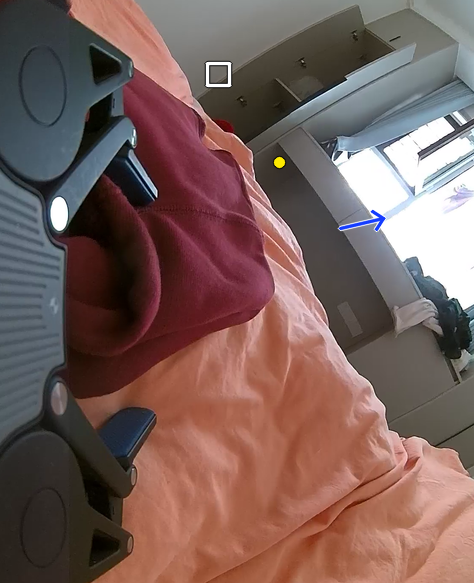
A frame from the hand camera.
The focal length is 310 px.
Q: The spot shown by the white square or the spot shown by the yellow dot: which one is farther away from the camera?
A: the spot shown by the yellow dot
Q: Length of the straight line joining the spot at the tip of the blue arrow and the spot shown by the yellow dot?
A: 0.92 metres
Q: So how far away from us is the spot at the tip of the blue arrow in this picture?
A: 2.26 metres
